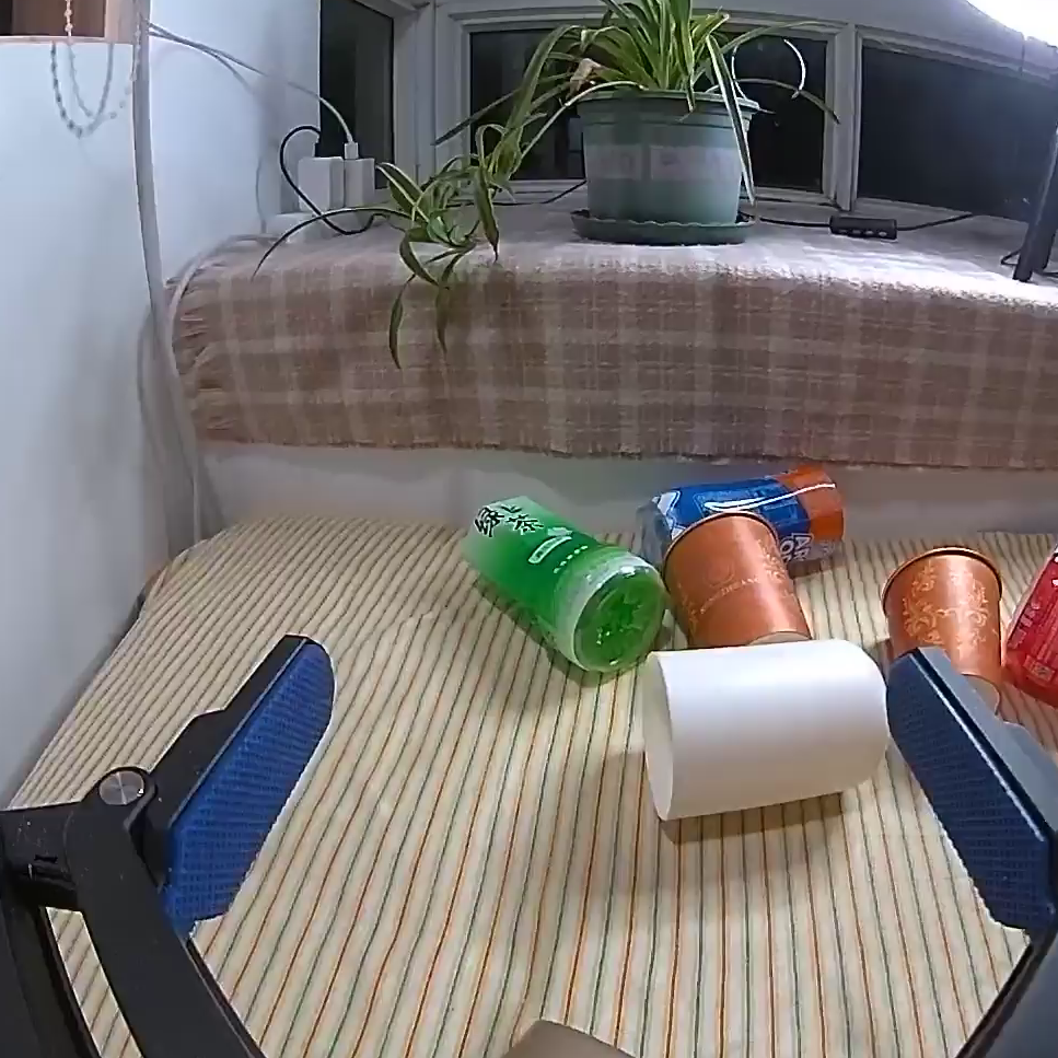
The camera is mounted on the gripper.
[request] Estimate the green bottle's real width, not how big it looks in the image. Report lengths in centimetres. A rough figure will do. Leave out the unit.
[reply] 6
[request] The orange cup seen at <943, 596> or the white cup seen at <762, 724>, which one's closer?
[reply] white cup
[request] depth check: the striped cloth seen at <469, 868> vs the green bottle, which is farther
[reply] green bottle
